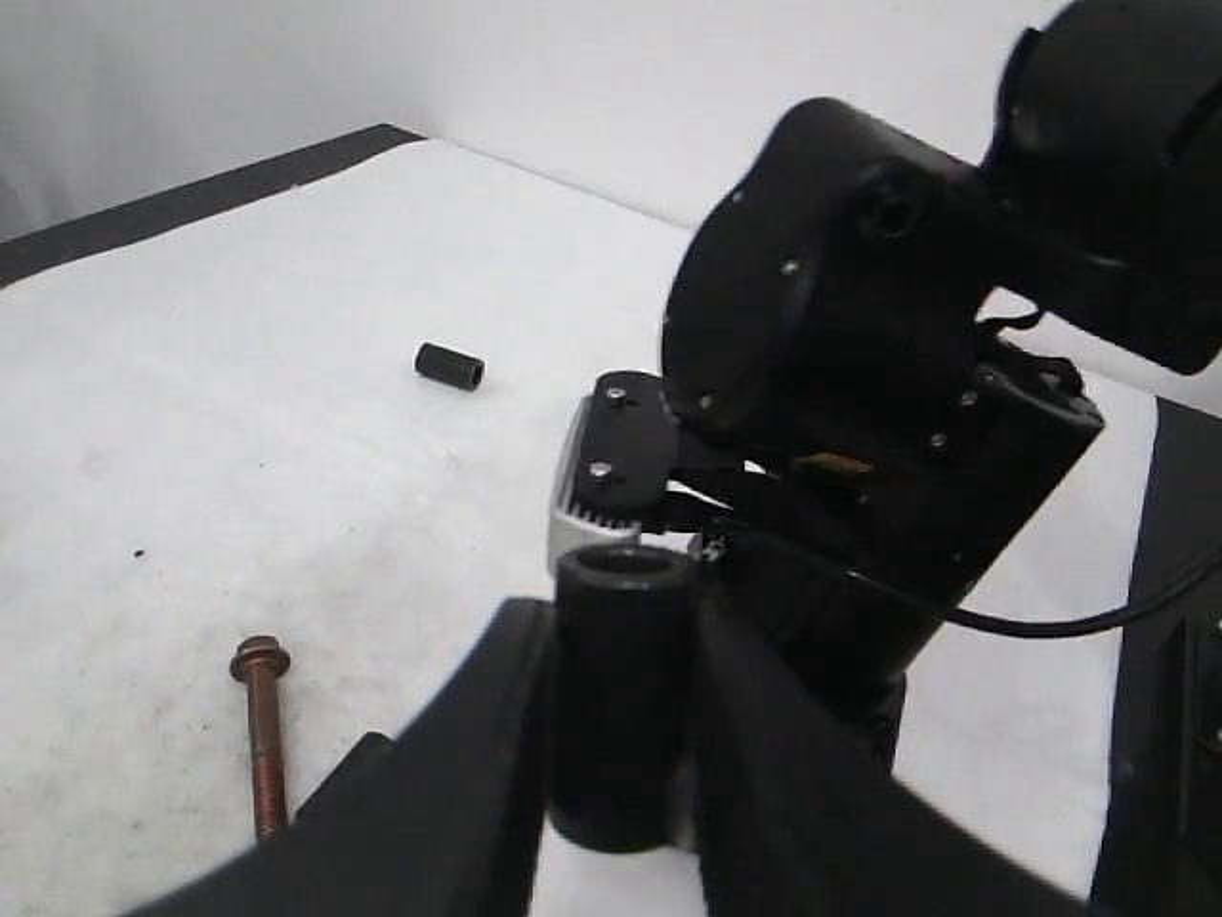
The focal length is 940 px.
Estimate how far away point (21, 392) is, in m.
0.452
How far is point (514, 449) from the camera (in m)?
0.467
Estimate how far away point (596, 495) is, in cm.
22.6
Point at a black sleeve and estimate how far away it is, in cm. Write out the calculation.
Location: (621, 717)
Edge pixels: (608, 853), (631, 542)
Apparent size = √((631 − 608)² + (853 − 542)²) = 312 px
True size ≈ 3.5 cm
Depth = focal length × true size / apparent size = 940 × 3.5 / 312 = 10.5 cm
